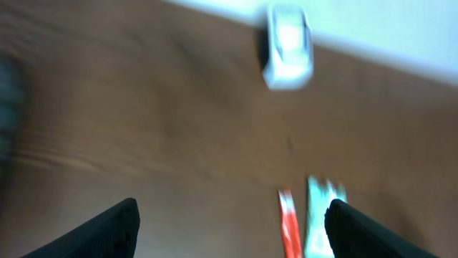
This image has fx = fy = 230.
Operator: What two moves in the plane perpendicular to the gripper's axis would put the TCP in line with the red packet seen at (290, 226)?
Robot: 107 millimetres to the right / 266 millimetres down
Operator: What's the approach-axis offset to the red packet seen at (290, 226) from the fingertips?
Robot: About 224 millimetres
